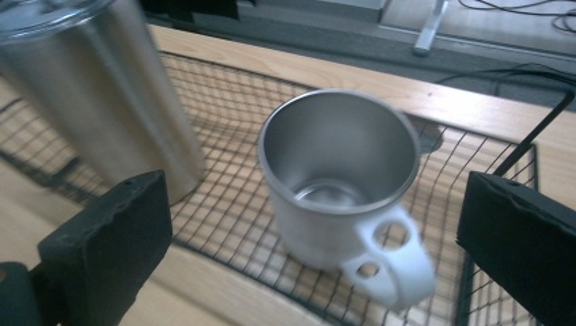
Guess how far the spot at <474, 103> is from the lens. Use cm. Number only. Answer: 31.4
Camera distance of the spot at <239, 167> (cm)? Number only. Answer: 28.4
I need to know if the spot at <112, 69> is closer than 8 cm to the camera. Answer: nope
